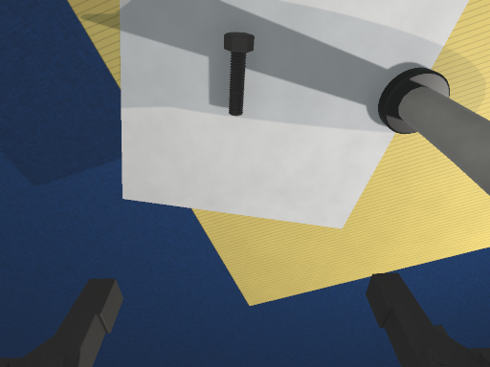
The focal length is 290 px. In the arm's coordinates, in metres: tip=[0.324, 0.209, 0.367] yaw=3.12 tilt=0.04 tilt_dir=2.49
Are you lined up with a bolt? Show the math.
Bolt: at (237, 69)
Spot straight below the gripper: (232, 80)
Error right in the image: about 0.007 m
Error up in the image: about 0.014 m
Image right, in the arm's axes = (cos(yaw), sin(yaw)) = (cos(3.12), sin(3.12)) = (-1.000, 0.022)
Image up, in the arm's axes = (-sin(yaw), cos(yaw)) = (-0.022, -1.000)
Move = error right * image right + error up * image up = 0.007 * (-1.000, 0.022) + 0.014 * (-0.022, -1.000) = (-0.007, -0.014) m
New position = tip + move = (0.324, 0.209) + (-0.007, -0.014) = (0.317, 0.195) m
Length of the move = sqrt((-0.007)^2 + (-0.014)^2) = 0.016 m
Lined up (within 0.02 m)? 0.016 < 0.02, so yes
